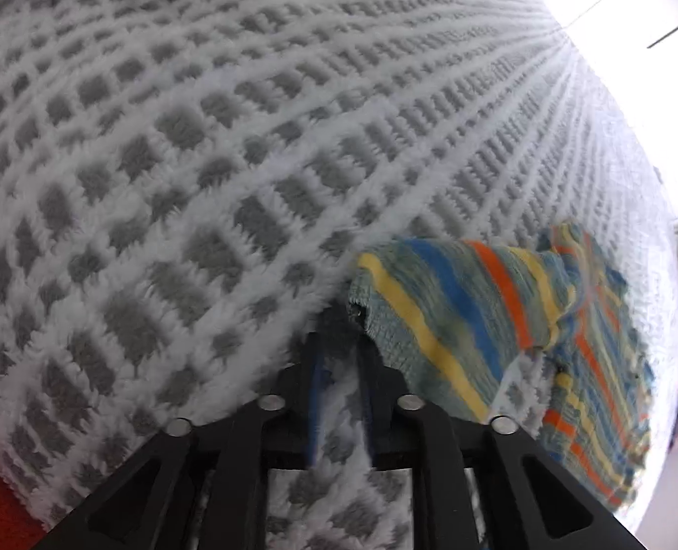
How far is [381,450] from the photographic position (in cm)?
6.4

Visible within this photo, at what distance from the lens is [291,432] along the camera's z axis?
2.65 inches

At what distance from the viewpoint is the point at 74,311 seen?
0.072 meters

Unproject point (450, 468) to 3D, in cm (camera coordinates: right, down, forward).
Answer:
(2.3, 4.1, 5.2)

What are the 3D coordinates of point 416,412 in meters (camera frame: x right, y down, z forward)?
(0.020, 0.036, 0.073)

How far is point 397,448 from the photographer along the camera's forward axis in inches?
2.54

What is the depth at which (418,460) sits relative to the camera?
0.203ft

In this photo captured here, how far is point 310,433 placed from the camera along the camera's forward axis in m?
0.068

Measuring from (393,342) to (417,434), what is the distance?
0.156 feet

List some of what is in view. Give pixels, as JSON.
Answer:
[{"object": "bedspread", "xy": [190, 159]}]

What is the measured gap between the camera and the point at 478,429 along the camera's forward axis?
69 mm

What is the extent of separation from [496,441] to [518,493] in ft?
0.056

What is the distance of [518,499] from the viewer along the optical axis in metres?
0.041
